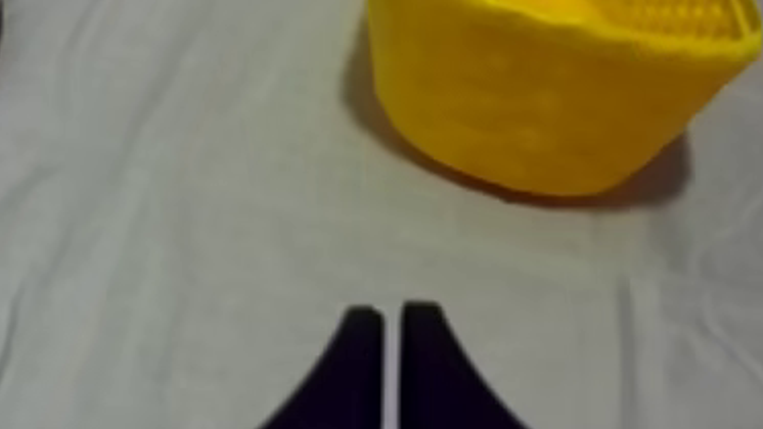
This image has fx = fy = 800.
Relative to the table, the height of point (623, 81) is 0.086 meters.
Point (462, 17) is 0.095 meters above the table.
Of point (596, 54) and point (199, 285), point (199, 285) is lower.
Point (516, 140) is 0.040 meters above the table.
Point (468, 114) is 0.045 meters above the table.
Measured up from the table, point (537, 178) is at 0.018 meters.
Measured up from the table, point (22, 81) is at 0.000 meters.
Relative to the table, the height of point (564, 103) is 0.068 meters.
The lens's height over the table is 0.262 meters.
